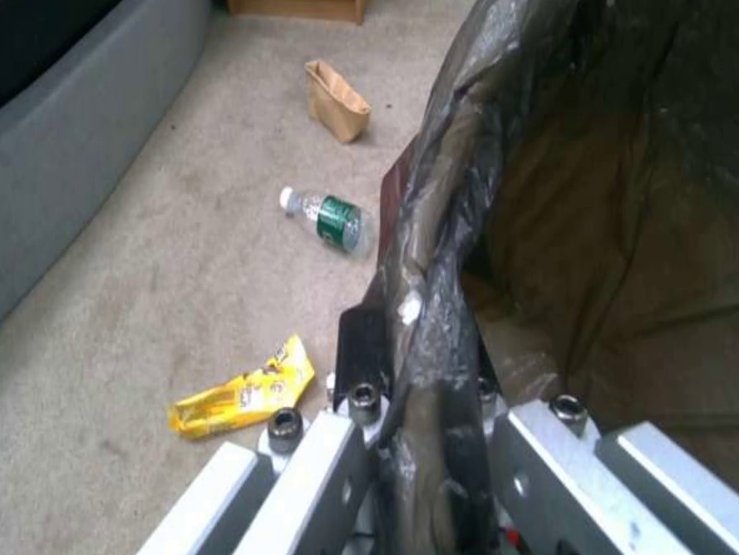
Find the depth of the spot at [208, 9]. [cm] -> Around 102.8 cm.
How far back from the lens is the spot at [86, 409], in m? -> Around 0.547 m.
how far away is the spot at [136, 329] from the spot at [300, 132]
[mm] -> Around 439 mm.
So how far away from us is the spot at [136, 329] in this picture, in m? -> Around 0.617 m.
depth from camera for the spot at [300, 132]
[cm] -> Around 87.0 cm.
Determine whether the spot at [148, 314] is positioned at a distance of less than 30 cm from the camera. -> No.
